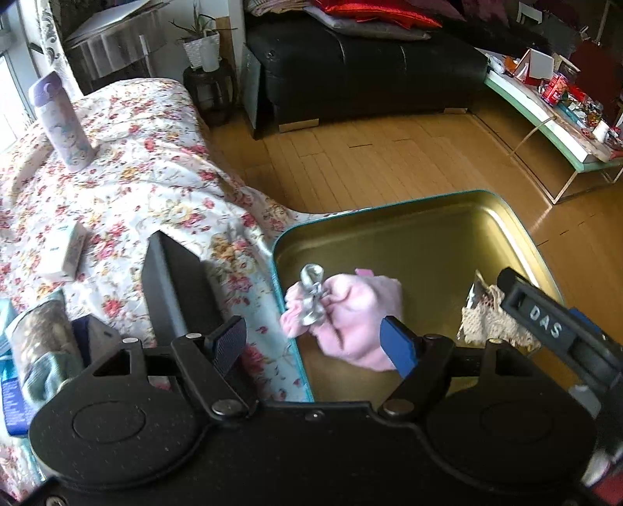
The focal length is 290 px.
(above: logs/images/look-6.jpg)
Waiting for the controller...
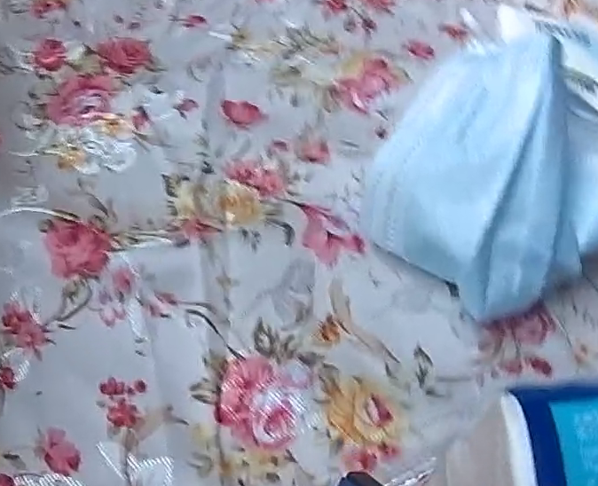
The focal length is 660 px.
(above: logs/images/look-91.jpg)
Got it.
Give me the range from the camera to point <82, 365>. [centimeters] 18.4 centimetres
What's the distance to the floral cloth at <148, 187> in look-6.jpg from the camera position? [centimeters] 30.6 centimetres
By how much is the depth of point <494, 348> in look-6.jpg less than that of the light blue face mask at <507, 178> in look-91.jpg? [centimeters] 9.3 centimetres
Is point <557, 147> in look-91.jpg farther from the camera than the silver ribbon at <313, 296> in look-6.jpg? nope
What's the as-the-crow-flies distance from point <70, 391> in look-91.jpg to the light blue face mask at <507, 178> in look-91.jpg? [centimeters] 13.7 centimetres
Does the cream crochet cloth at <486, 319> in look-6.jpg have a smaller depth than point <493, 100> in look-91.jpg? nope
